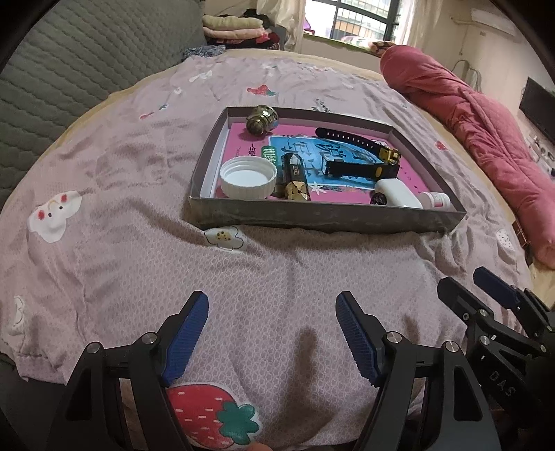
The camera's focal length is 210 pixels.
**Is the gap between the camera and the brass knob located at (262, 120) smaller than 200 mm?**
No.

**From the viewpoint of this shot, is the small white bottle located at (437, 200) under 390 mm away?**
Yes.

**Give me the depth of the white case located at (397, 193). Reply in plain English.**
Its depth is about 195 mm.

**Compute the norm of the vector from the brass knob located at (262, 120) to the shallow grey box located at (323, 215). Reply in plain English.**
approx 174 mm

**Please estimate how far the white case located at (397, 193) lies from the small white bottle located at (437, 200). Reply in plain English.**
The distance is about 58 mm.

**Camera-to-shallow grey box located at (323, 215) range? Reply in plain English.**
Depth: 172 mm.

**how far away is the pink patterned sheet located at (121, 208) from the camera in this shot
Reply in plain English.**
Maybe 168 mm.

